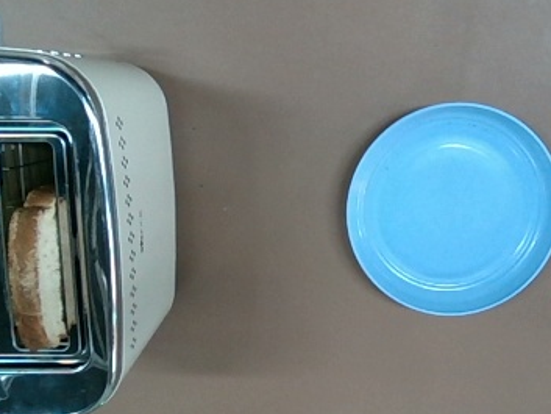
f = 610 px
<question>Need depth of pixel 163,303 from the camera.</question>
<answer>about 0.530 m</answer>
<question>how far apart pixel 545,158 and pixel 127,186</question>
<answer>about 0.359 m</answer>
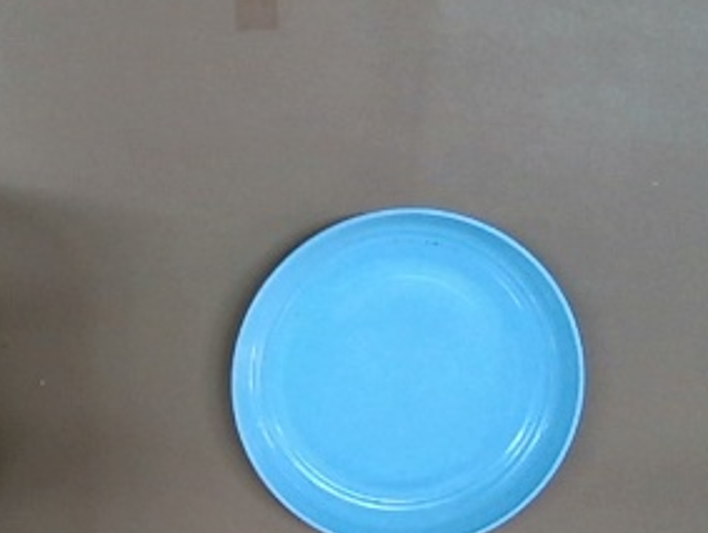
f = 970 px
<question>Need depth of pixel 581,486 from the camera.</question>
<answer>about 0.593 m</answer>
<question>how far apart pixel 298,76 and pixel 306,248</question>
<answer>about 0.098 m</answer>
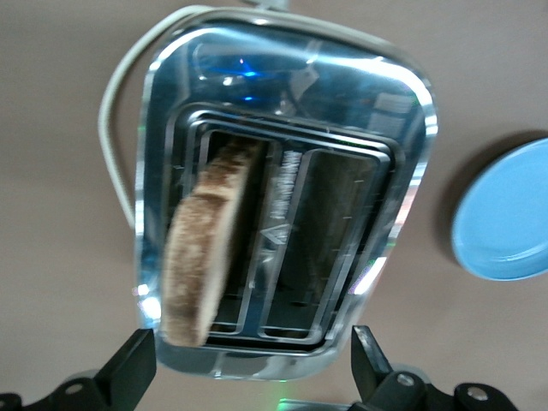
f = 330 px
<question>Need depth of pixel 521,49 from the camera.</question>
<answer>about 0.326 m</answer>
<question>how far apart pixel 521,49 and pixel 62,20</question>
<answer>about 0.432 m</answer>
